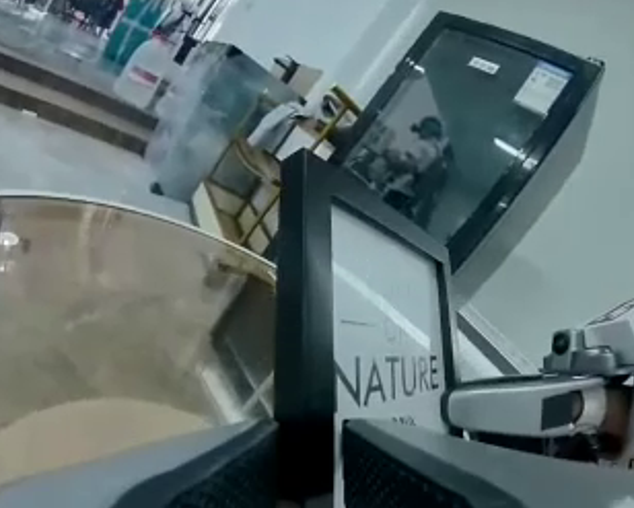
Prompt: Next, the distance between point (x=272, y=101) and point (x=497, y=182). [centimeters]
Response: The distance is about 124.3 cm.

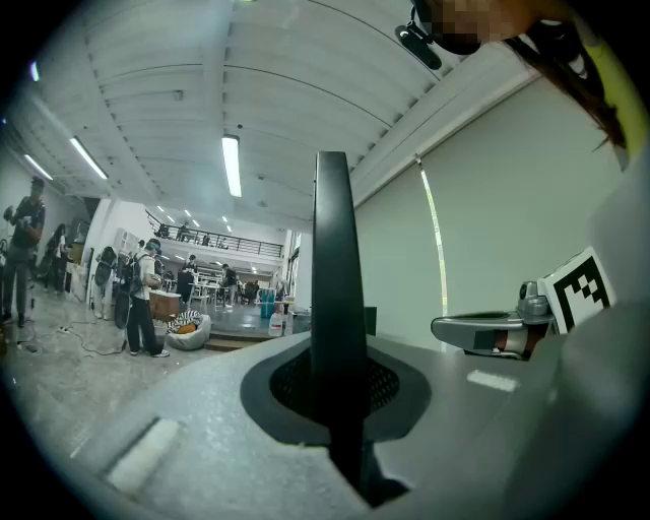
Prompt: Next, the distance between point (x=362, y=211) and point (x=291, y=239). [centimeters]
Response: The distance is about 573.8 cm.

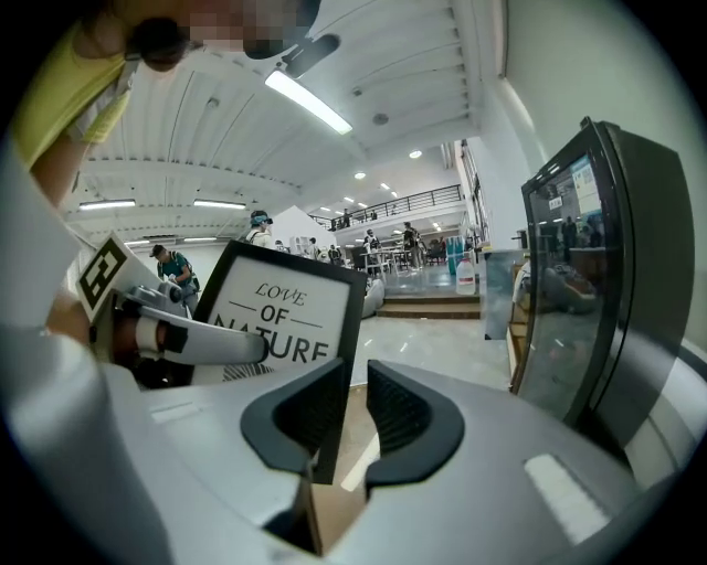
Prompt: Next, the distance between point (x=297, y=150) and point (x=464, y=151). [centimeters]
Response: The distance is about 630.6 cm.

